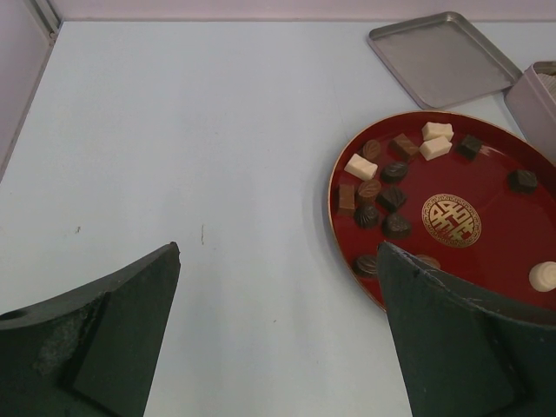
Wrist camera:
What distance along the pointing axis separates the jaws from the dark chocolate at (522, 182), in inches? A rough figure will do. 8 in
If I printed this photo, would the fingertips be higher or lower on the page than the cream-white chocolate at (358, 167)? lower
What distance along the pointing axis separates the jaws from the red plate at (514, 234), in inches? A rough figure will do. 6 in
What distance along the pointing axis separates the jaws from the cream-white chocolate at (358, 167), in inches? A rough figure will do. 9 in
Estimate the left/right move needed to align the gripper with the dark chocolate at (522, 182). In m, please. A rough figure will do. 0.30 m to the right
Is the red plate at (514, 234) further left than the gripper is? no
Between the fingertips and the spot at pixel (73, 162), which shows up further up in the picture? the spot at pixel (73, 162)
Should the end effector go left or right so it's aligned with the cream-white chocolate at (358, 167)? right
